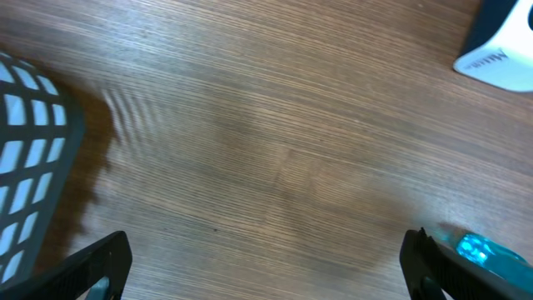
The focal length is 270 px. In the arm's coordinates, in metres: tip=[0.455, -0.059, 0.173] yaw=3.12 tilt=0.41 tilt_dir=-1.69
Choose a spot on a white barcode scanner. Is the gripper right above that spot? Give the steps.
White barcode scanner: pixel (495, 61)
Spot straight below the gripper: (257, 174)
Error right in the picture ~ 0.213 m
Error up in the picture ~ 0.110 m
Picture right, in the arm's axes = (cos(yaw), sin(yaw)) = (cos(3.12), sin(3.12)) = (-1.000, 0.022)
Picture up, in the arm's axes = (-sin(yaw), cos(yaw)) = (-0.022, -1.000)
Move = error right * picture right + error up * picture up = 0.213 * (-1.000, 0.022) + 0.110 * (-0.022, -1.000) = (-0.215, -0.105) m
Goal = tip + move = (0.455, -0.059) + (-0.215, -0.105) = (0.240, -0.164) m
Distance to move = sqrt((-0.215)**2 + (-0.105)**2) = 0.239 m
Lined up (within 0.02 m)? 0.239 >= 0.02, so no
